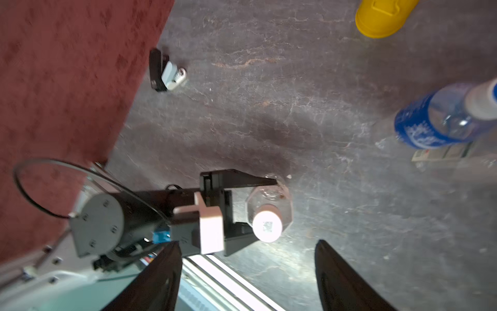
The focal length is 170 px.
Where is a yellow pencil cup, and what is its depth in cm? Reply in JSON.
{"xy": [382, 16], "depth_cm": 31.5}
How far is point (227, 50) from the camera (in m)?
0.458
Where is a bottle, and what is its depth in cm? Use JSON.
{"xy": [433, 127], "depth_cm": 19.3}
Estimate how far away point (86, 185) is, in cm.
55.4
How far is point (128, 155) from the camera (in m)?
0.518
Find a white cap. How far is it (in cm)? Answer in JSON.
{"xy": [268, 221], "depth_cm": 17.3}
